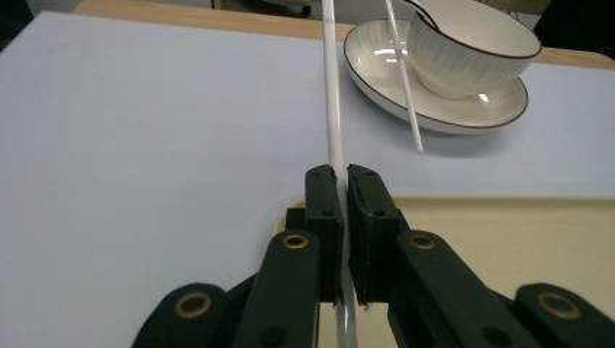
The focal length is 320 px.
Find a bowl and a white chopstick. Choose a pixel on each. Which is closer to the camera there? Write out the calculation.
Bowl: at (470, 55), depth ≈ 24.5 cm
White chopstick: at (344, 306), depth ≈ 8.8 cm
Compare the depths: 8.8 < 24.5
Closer to the camera: white chopstick
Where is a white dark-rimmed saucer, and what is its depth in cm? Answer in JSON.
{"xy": [473, 115], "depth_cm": 29.5}
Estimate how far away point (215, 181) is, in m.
0.215
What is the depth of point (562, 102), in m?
0.355
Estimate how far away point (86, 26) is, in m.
0.310
